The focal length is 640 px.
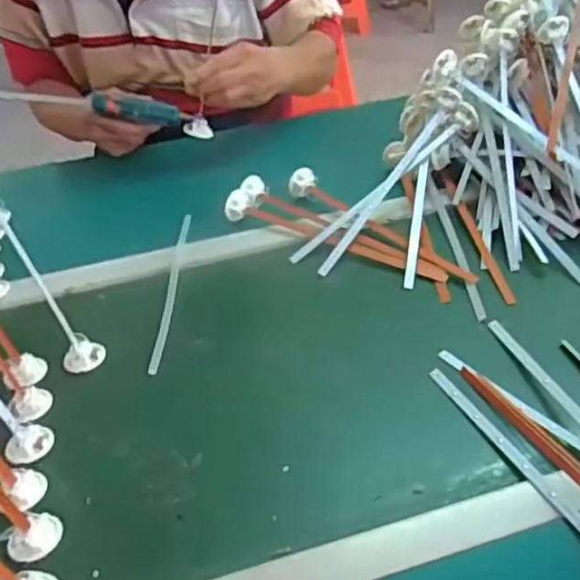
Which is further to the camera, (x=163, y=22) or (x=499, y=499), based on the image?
(x=163, y=22)

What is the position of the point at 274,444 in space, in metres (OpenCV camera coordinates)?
(-0.012, 0.136, 0.558)

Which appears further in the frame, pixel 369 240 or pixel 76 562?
pixel 369 240

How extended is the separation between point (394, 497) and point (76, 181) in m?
0.784

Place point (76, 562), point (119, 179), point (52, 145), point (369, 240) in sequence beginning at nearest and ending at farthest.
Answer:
point (76, 562) < point (369, 240) < point (119, 179) < point (52, 145)

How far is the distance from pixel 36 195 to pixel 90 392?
0.507 metres

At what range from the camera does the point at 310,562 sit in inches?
17.86

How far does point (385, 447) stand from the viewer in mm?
530

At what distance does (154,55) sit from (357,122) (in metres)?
0.348

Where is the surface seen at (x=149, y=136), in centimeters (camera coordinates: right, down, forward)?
(-19.9, -22.3, 102.3)

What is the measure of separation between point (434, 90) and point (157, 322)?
1.490ft

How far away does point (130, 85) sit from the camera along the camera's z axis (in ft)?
3.824

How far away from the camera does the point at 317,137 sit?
108.4cm

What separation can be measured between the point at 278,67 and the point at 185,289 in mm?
413

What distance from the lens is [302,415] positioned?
22.95 inches

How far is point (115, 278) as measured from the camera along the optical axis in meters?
0.797

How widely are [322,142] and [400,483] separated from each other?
707mm

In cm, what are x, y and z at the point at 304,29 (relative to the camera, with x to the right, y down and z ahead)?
(3.2, -43.6, 113.9)

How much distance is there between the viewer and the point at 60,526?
20.86 inches

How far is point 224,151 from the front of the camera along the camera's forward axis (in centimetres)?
109.9

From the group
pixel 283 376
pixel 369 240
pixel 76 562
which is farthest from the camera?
pixel 369 240

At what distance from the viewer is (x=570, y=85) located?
2.476ft

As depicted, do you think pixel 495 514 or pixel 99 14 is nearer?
pixel 495 514
